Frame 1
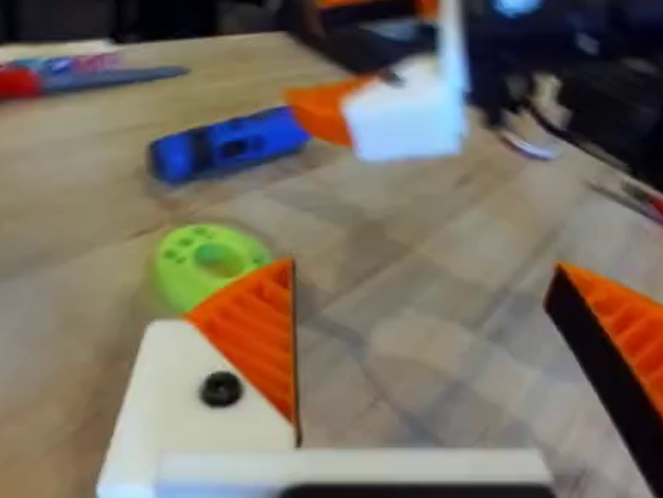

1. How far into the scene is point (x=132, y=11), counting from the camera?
approximately 259.3 cm
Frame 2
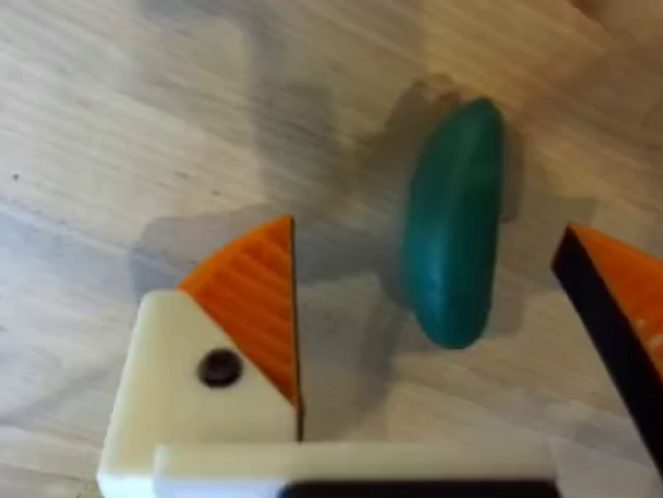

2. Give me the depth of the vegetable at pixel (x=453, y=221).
approximately 18.9 cm
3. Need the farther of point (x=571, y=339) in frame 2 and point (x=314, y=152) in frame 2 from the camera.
point (x=571, y=339) in frame 2
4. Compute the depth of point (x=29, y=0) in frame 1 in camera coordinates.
approximately 273.8 cm
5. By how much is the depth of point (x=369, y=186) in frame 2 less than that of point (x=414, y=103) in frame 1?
7.7 cm
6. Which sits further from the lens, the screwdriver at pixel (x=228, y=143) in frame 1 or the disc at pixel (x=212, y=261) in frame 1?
the screwdriver
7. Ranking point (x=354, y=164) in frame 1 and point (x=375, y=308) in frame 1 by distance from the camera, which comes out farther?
point (x=354, y=164) in frame 1
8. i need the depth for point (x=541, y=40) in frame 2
approximately 20.8 cm
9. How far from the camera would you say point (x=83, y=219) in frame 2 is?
approximately 18.4 cm
